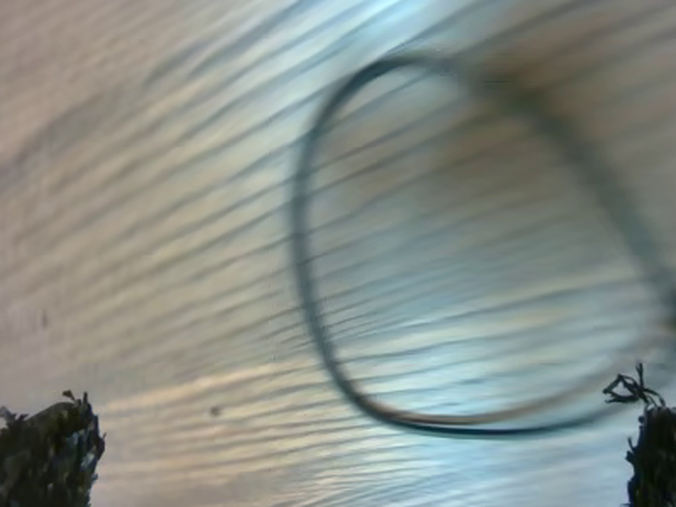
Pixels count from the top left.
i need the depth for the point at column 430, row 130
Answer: Its depth is about 0.173 m.
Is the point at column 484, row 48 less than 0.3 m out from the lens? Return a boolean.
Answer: True
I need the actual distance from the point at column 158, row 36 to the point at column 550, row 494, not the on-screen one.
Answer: I get 0.227 m.
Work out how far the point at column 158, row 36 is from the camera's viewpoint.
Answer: The camera is 0.181 m from the point at column 158, row 36.
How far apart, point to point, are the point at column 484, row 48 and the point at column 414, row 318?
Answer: Around 0.097 m.
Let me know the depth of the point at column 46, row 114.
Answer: It's about 0.202 m away.
